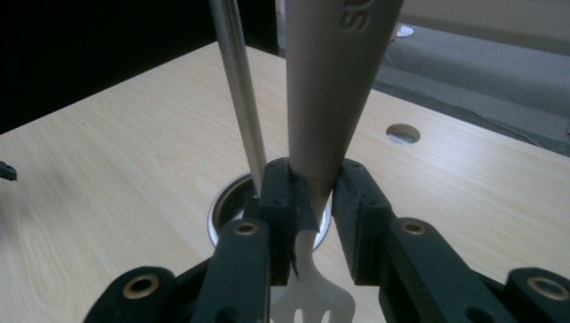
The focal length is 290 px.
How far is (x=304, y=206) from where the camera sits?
9.1 cm

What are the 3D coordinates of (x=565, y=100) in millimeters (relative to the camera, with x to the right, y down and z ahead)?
(1393, -302, 1442)

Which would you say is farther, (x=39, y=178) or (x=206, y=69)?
(x=206, y=69)

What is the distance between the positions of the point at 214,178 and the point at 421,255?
1.186ft

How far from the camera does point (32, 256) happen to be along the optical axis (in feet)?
1.108

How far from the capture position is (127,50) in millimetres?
738

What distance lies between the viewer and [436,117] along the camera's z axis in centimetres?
45.7

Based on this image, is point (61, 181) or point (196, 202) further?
point (61, 181)

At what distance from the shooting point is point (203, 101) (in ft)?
1.769

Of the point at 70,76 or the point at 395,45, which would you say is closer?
the point at 70,76

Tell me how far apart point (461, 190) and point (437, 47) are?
6.419ft

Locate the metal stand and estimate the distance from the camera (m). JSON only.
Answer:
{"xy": [235, 94], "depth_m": 0.229}

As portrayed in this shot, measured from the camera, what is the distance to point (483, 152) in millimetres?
394

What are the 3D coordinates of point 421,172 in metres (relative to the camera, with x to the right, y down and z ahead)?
(0.177, 0.015, 0.377)

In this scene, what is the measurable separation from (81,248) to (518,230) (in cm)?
48.9

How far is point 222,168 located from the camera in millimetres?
411

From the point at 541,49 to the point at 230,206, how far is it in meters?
1.507

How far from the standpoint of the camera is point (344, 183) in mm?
90
